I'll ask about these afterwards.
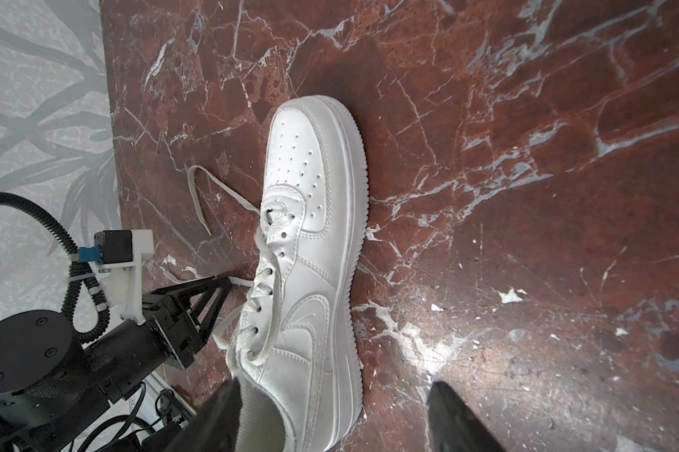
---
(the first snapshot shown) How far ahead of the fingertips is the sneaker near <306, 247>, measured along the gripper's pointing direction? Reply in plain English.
Along the gripper's pointing direction, the sneaker near <306, 247> lies ahead of the fingertips by 122 mm.
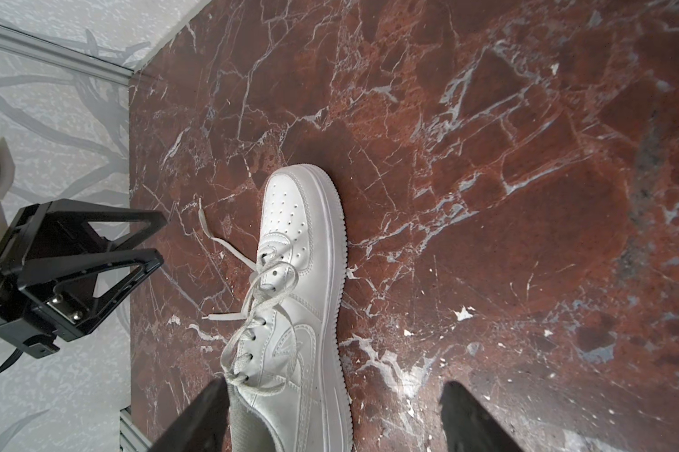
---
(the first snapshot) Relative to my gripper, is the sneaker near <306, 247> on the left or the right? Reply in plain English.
Relative to my fingers, the sneaker near <306, 247> is on my left.
